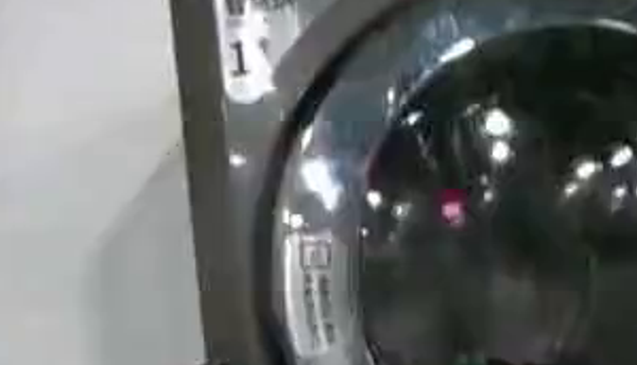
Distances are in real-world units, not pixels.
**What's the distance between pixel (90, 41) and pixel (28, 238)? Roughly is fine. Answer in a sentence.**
I get 41 cm.

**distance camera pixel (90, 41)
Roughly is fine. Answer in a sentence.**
It's about 143 cm away.

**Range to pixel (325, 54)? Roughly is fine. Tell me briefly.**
About 66 cm.

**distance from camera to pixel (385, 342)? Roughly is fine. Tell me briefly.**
65 cm, roughly.

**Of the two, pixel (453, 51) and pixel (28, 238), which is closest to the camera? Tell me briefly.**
Pixel (453, 51).

